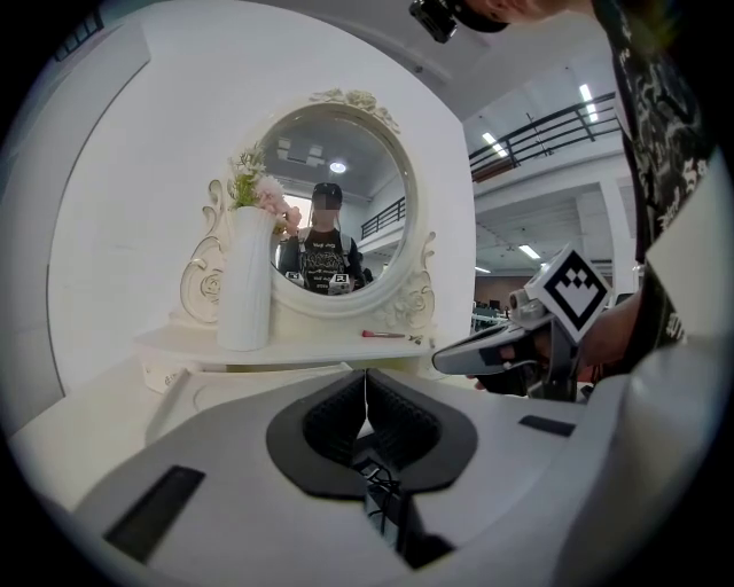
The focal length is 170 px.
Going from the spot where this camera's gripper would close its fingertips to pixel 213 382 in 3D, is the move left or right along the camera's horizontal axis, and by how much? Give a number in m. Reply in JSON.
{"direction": "left", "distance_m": 0.199}

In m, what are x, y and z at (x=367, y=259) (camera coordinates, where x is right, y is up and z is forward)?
(0.007, 0.084, 0.478)

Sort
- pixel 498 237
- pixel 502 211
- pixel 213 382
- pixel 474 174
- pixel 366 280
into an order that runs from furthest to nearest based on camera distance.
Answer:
pixel 498 237
pixel 474 174
pixel 502 211
pixel 366 280
pixel 213 382

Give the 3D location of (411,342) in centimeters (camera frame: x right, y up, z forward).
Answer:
(11.4, -13.1, 40.9)

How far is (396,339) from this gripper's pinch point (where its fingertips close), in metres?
0.329

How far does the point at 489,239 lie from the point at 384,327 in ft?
13.369

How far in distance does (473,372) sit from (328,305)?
0.311 metres

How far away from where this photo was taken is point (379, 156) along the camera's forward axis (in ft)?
1.585

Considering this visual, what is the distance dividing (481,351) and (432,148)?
0.761 meters

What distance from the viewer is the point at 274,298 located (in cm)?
33.7

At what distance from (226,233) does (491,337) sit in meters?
0.464

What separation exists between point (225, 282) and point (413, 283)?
0.448 meters

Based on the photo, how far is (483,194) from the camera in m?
2.145

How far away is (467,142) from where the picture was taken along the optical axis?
215.6 centimetres

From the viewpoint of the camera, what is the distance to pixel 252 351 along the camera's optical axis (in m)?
0.247

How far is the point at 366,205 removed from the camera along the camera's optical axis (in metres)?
0.490

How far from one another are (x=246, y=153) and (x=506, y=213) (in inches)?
125.78

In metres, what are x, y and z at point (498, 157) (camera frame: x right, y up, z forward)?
(2.240, 2.222, 2.038)

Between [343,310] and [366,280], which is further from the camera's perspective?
[366,280]

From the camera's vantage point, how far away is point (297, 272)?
41.7cm

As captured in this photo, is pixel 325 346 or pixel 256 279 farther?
pixel 325 346

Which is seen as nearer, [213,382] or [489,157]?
[213,382]

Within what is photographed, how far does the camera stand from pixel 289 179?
1.299 ft

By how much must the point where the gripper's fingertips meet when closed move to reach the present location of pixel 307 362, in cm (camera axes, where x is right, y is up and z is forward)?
(-10.4, -7.1, 16.0)

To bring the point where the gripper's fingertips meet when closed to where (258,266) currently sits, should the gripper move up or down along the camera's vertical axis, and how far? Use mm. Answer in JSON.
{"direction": "up", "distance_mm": 91}

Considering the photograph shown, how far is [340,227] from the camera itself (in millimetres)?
464

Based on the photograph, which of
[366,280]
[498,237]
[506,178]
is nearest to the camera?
[366,280]
